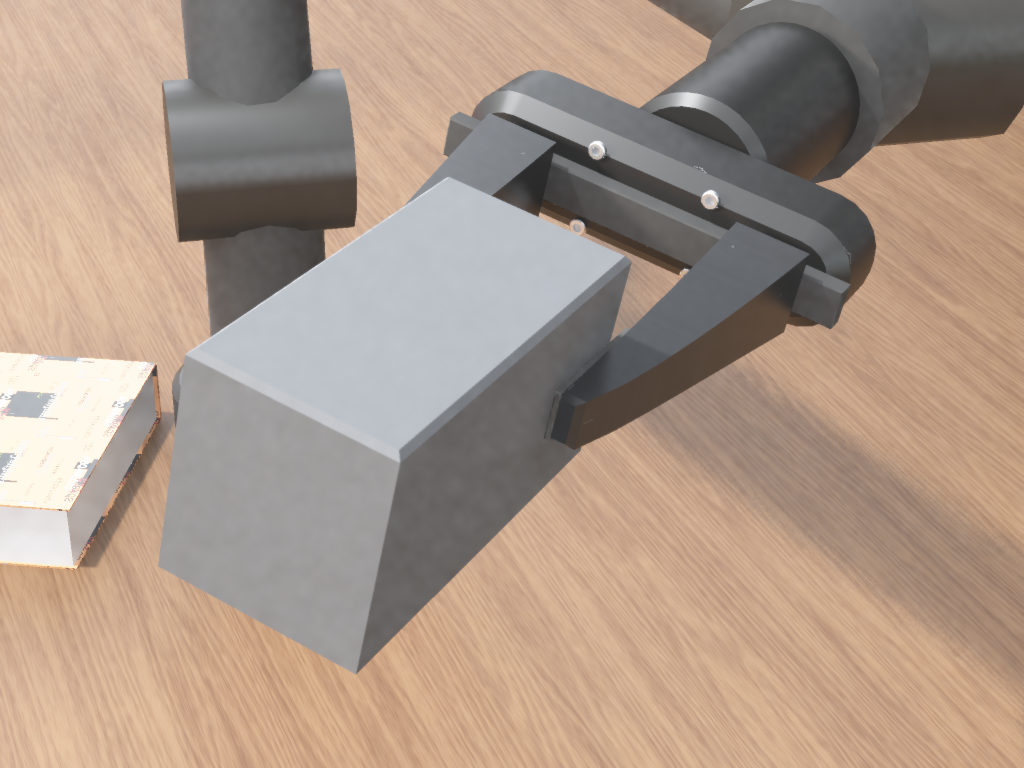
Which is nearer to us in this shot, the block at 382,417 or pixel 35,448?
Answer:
the block at 382,417
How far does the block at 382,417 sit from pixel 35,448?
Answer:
60.9 cm
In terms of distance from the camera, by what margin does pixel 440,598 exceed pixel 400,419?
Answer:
52.4 cm
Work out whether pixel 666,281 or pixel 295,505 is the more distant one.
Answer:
pixel 666,281
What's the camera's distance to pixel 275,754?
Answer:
80.8 cm
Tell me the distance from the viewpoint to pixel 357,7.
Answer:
162.4 cm
